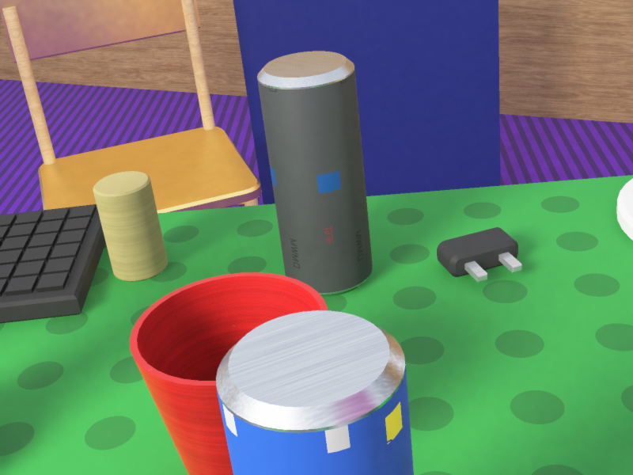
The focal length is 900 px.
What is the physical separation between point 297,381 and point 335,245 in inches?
10.72

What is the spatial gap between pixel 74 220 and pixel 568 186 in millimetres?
341

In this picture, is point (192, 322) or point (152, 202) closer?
point (192, 322)

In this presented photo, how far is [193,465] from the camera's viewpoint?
0.38m

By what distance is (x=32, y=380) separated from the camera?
48.7cm

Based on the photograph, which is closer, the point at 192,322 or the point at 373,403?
the point at 373,403

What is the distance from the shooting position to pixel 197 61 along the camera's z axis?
2085mm

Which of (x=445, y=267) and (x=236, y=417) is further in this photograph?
(x=445, y=267)

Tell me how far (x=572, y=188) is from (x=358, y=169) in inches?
7.57

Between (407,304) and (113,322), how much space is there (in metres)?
0.17

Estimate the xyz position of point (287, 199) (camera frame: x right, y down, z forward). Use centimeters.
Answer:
(-1.6, -2.1, 50.3)

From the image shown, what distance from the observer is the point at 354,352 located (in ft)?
0.82

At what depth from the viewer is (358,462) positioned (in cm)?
23.7

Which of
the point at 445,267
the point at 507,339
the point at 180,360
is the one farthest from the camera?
the point at 445,267

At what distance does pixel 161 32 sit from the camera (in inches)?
80.48

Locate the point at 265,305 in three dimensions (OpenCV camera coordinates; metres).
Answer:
(-0.023, 0.031, 0.410)

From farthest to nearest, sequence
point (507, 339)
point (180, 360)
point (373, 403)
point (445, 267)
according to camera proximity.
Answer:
point (445, 267)
point (507, 339)
point (180, 360)
point (373, 403)

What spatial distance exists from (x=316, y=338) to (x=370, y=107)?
218.1 centimetres

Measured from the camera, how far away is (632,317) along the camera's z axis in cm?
47.9

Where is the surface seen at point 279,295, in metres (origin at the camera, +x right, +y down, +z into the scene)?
(-0.017, 0.026, 0.405)

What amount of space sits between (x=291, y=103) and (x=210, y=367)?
145 millimetres

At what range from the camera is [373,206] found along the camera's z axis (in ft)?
2.06

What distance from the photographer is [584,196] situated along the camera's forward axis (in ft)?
1.99
